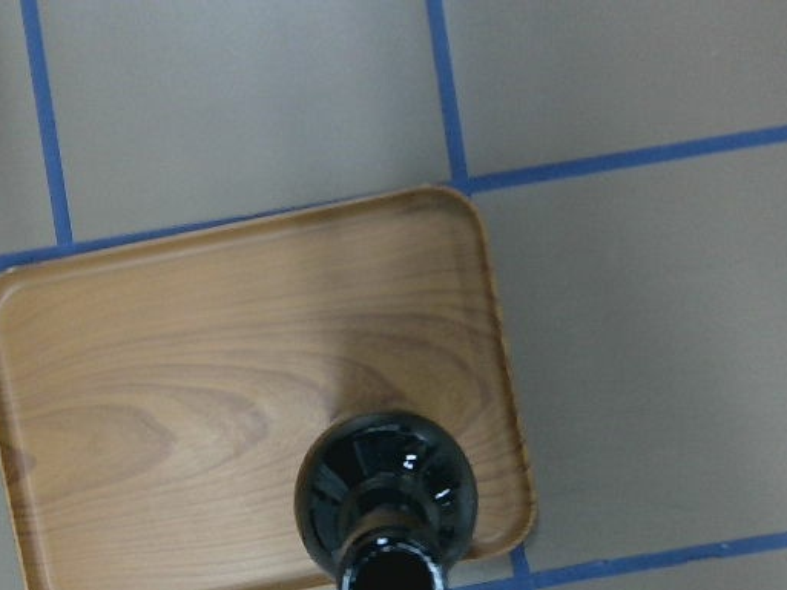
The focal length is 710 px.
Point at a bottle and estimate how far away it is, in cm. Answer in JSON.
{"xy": [384, 491], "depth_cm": 26.9}
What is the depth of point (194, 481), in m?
0.436
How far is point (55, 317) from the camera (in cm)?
43.5
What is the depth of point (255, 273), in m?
0.433
